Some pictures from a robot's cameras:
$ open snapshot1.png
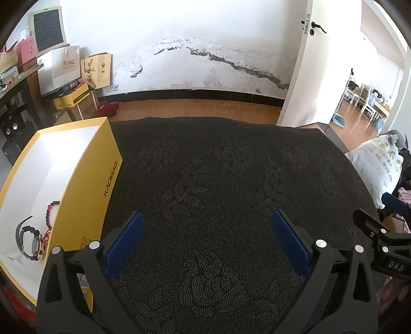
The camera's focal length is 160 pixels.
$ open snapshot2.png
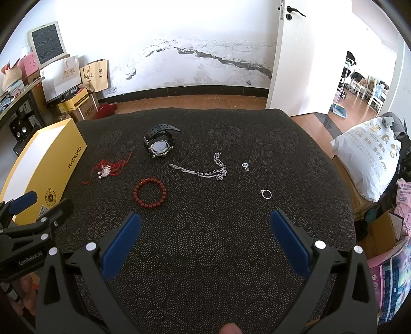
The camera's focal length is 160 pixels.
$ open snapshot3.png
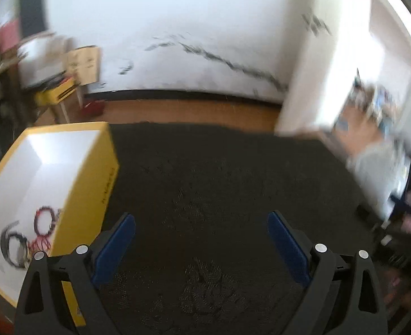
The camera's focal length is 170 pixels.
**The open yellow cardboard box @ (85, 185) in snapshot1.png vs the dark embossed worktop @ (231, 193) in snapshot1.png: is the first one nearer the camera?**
yes

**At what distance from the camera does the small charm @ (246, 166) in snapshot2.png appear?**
31.9 centimeters

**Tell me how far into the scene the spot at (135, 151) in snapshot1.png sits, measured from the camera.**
32.5 centimeters

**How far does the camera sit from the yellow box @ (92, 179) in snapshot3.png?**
20.8 centimeters

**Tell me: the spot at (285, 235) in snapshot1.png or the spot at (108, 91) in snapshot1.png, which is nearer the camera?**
the spot at (285, 235) in snapshot1.png

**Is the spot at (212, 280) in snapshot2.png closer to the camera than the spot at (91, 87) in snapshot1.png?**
yes

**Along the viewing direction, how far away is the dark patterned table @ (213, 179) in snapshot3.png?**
33.2 centimeters

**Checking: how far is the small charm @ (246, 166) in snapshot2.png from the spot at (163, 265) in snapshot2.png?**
24.2 centimeters

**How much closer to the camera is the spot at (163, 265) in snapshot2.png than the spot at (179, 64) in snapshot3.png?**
109.0 centimeters

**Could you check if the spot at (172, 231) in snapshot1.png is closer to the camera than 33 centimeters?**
yes

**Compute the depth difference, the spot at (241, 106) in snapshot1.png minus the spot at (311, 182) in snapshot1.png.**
116.2 centimeters

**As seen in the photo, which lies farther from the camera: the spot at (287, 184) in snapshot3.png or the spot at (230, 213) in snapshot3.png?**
the spot at (287, 184) in snapshot3.png

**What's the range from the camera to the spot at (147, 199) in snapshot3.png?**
28.2 centimeters

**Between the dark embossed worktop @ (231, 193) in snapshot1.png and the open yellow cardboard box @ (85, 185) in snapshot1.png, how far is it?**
23.5 centimeters

